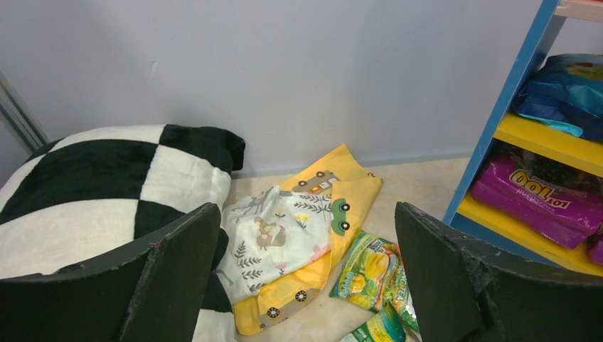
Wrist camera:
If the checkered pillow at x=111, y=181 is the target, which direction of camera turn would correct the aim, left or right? Left.
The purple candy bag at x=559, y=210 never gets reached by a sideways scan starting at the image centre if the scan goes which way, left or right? Left.
